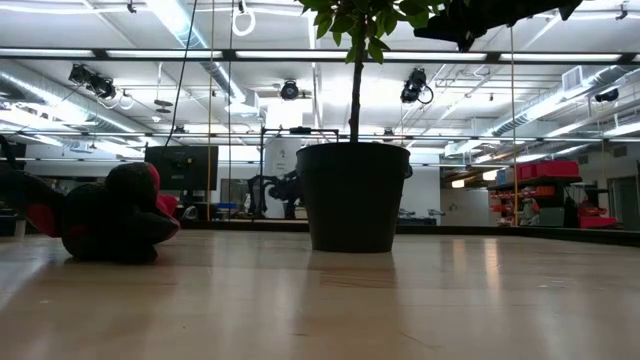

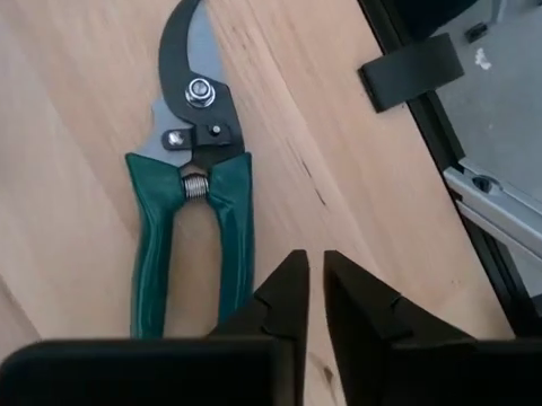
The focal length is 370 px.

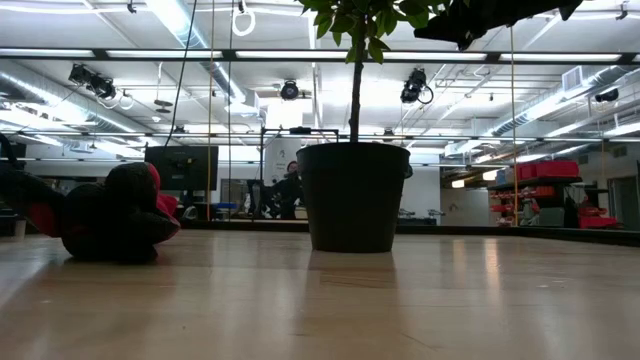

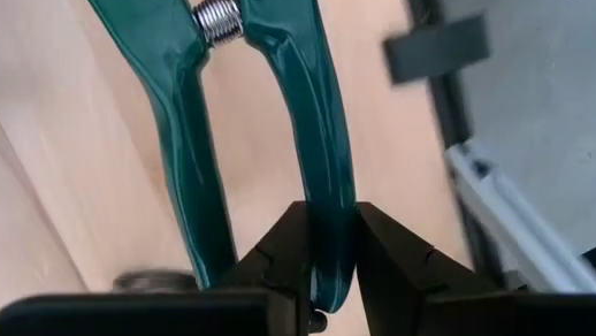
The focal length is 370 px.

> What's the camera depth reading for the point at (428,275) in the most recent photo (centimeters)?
It's about 6.4 centimetres away.
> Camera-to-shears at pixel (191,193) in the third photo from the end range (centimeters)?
Around 15.1 centimetres.
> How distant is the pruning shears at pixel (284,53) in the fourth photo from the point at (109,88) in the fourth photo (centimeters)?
roughly 11.7 centimetres
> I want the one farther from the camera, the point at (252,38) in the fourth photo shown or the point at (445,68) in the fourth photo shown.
The farther one is the point at (445,68) in the fourth photo shown.
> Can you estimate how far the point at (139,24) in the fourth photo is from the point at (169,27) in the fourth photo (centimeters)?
They're about 0.7 centimetres apart.
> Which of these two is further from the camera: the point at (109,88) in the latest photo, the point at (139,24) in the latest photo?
The point at (109,88) in the latest photo is further.
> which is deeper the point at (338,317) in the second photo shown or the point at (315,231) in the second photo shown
That would be the point at (315,231) in the second photo shown.
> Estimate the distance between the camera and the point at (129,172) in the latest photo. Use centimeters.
Estimated at 17.5 centimetres.
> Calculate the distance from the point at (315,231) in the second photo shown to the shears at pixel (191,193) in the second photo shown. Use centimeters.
Roughly 6.3 centimetres.
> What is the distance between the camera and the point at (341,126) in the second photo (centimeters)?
Depth: 18.6 centimetres.
